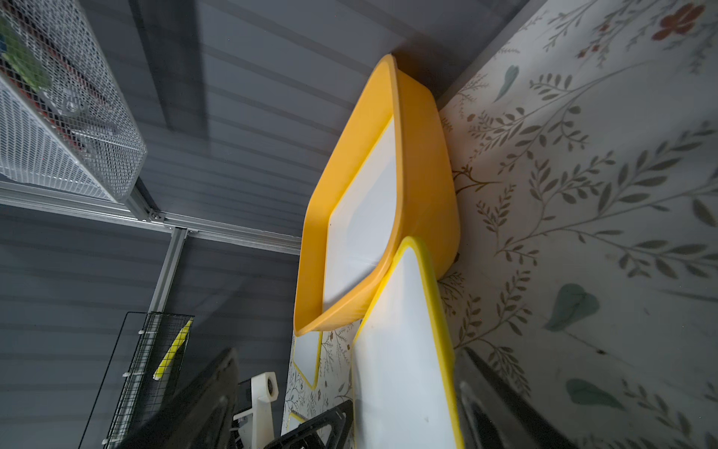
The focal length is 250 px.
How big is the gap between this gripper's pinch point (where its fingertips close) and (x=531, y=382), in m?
0.132

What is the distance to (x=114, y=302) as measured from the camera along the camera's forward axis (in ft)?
2.125

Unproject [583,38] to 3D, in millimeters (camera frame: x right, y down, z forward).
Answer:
(155, -111, 165)

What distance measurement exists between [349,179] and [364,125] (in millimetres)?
117

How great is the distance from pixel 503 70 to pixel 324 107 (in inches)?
7.91

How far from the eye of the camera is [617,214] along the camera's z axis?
132 millimetres

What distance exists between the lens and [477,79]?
24.7 cm

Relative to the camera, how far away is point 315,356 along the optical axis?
518 millimetres

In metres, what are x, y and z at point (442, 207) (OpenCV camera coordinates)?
(0.077, -0.010, 0.205)

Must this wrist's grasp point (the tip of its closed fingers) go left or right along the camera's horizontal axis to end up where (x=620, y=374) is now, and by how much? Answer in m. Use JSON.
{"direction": "right", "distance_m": 0.130}

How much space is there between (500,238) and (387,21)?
8.24 inches

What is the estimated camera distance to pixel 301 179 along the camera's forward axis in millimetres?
481

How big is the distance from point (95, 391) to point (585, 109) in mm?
953

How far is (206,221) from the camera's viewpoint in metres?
0.654

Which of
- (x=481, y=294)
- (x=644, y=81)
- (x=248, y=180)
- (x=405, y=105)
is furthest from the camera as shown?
(x=248, y=180)

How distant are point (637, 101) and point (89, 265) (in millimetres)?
986

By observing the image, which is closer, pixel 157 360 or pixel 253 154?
pixel 253 154

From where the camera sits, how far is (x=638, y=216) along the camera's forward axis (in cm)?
12.5

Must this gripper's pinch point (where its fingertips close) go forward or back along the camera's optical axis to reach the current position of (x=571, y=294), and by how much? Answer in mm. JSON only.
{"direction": "forward", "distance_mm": 48}

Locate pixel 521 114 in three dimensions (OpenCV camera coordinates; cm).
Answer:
(13.5, -7.7, 19.5)

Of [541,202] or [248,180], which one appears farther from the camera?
[248,180]

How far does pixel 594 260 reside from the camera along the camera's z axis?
137 millimetres

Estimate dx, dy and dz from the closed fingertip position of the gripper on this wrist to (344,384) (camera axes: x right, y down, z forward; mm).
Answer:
(-6, 181, 284)

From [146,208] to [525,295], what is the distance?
2.470 ft

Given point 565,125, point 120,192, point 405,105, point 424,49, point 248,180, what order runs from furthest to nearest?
1. point 248,180
2. point 120,192
3. point 424,49
4. point 405,105
5. point 565,125

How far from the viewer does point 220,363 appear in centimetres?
8.7
